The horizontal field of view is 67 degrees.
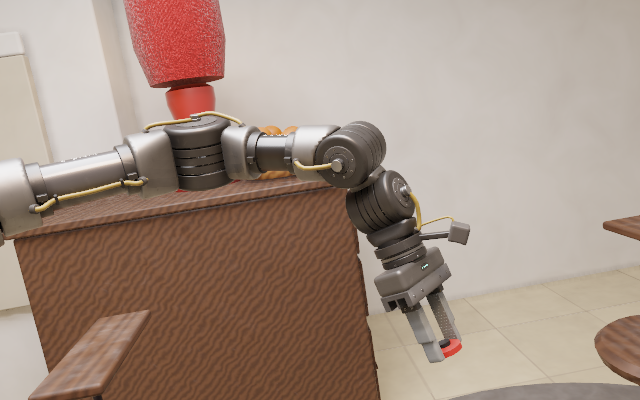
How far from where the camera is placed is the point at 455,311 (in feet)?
11.160

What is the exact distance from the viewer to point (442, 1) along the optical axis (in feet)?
10.674

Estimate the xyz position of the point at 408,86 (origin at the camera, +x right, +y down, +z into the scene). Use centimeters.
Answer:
(60.5, -77.6, 332.1)

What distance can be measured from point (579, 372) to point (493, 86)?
1.897m

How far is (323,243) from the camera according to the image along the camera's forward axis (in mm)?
2107

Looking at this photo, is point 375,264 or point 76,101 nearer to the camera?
point 76,101

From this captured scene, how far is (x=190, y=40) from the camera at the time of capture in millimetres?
2181

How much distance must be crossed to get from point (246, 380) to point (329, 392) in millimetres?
382

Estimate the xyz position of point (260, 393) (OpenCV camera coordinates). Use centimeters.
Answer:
(-26.8, 87.2, 218.9)

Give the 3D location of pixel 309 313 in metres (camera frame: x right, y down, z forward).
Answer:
(-0.046, 0.502, 2.151)

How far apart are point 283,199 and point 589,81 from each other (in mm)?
2612

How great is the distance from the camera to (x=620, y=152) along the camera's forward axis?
3.539 m

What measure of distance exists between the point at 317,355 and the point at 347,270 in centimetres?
41.4

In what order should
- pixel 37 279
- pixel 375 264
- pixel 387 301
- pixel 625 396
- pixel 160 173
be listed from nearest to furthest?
pixel 387 301, pixel 160 173, pixel 625 396, pixel 37 279, pixel 375 264

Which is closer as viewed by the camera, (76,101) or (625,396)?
(625,396)

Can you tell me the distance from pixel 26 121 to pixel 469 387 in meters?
2.784

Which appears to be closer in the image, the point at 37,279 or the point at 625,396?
the point at 625,396

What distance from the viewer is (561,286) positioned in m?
3.539

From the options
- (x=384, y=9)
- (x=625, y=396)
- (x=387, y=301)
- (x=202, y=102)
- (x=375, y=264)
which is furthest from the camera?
(x=375, y=264)

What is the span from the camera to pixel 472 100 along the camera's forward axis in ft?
11.081

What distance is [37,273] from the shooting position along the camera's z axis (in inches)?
79.27

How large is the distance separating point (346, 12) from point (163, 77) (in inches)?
58.54

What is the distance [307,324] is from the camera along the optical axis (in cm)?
215.8
